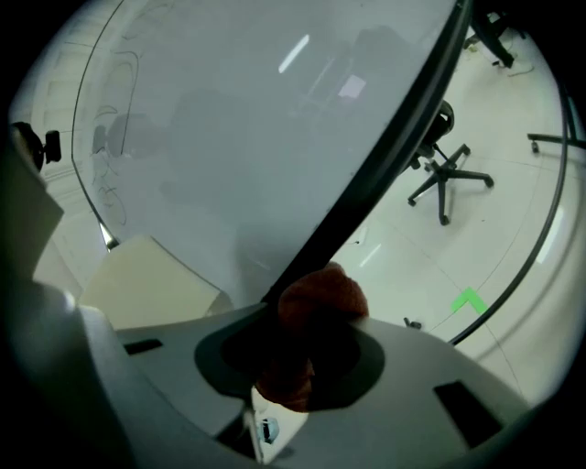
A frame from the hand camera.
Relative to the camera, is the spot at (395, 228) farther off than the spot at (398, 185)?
No

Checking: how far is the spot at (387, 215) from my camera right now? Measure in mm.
I'd say 1103 mm.

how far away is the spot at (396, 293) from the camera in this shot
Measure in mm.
Somewhere near 692 mm.

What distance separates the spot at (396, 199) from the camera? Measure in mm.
About 1087 mm.

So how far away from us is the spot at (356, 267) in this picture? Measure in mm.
It's 1146 mm away.

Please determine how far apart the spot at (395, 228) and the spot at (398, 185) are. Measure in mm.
My estimate is 503 mm.

